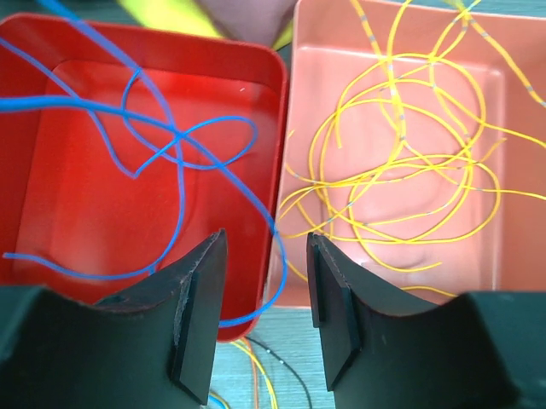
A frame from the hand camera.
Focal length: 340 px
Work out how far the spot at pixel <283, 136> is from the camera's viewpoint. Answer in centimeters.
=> 21.1 centimeters
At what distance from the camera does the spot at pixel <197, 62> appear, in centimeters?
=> 23.9 centimeters
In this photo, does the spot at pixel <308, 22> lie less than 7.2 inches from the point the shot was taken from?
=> no
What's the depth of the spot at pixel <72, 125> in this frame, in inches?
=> 10.0 inches
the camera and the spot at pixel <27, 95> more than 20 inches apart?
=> no
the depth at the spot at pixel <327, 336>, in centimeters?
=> 11.1 centimeters
